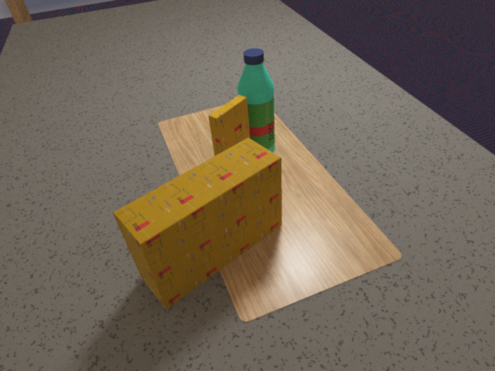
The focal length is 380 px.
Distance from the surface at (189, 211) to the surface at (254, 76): 262 mm
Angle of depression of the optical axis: 42 degrees
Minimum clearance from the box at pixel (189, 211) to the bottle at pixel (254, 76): 112 mm
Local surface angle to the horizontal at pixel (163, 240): 90 degrees
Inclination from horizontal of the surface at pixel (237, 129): 90 degrees
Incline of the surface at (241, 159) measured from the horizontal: 0 degrees
